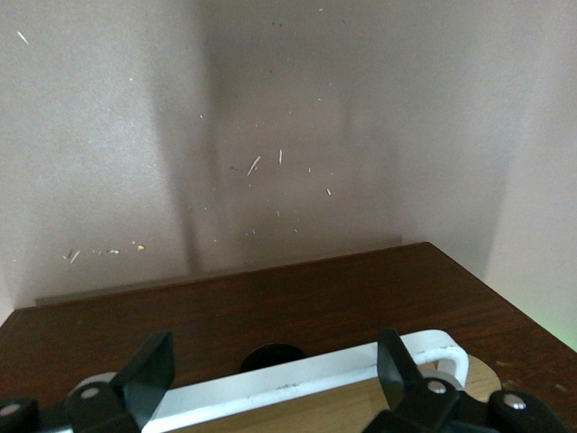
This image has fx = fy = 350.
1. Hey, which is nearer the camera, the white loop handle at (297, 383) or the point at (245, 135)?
The white loop handle at (297, 383), I think.
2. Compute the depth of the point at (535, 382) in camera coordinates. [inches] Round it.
The depth is 7in.
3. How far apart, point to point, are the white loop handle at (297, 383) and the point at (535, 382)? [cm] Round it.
Straight line: 13cm.
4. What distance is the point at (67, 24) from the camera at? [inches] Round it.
Its depth is about 8in.
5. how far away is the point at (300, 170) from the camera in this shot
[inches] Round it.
11in.
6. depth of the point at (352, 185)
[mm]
I'd estimate 287mm.
